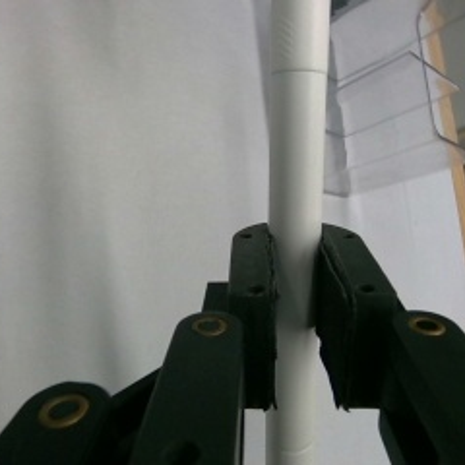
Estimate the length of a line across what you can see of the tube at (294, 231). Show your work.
Real span ≈ 1.1 cm
Endpoints: (272, 231), (320, 233)
Span in the image = √((320 − 272)² + (233 − 231)²) = 48 px
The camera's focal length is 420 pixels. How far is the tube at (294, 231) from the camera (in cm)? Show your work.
Depth = focal length × real span / span in the image = 420 × 1.1 / 48 = 9.6 cm
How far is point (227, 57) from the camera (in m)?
0.227
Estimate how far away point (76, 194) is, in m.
0.159
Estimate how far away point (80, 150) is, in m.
0.162
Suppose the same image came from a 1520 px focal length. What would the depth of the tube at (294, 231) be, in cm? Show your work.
Depth = focal length × real span / span in the image = 1520 × 1.1 / 48 = 34.8 cm
